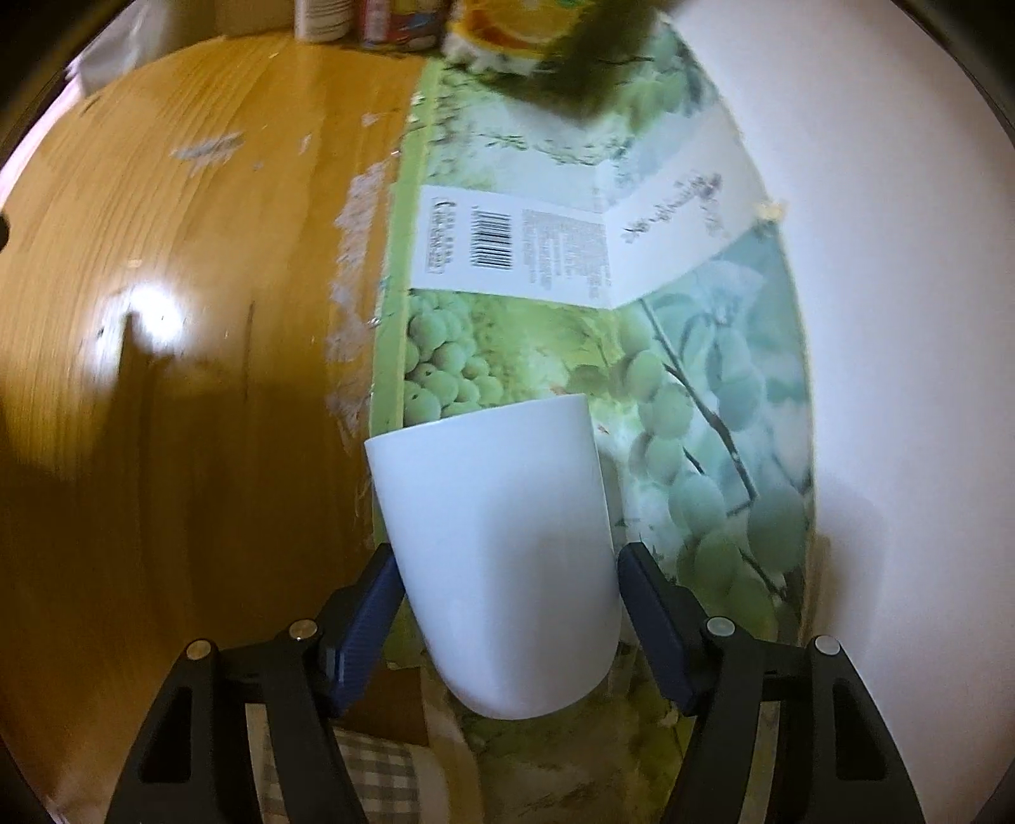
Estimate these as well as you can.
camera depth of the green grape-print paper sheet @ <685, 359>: 134 mm
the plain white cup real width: 56 mm
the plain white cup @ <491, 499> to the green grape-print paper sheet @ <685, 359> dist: 95 mm
